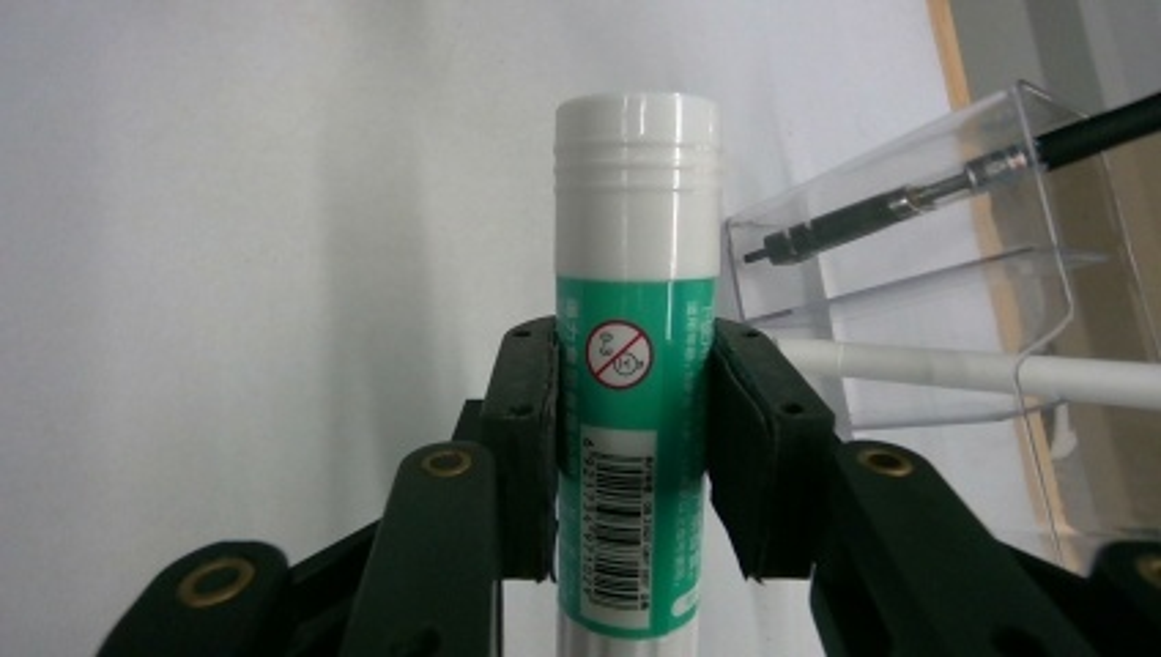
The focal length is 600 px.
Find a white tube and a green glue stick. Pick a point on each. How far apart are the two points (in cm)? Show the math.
White tube: at (1069, 379), depth ≈ 16.1 cm
Green glue stick: at (639, 143), depth ≈ 7.7 cm
Difference across the image ≈ 13.1 cm
Depth difference = 16.1 - 7.7 = 8.4 cm
Straight-line distance = √(difference across the image² + depth difference²) = √(13.1² + 8.4²) = 15.6 cm
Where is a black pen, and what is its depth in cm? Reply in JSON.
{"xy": [1099, 132], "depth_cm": 17.2}
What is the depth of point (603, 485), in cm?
8.5
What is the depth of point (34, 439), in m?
0.11
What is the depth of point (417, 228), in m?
0.16
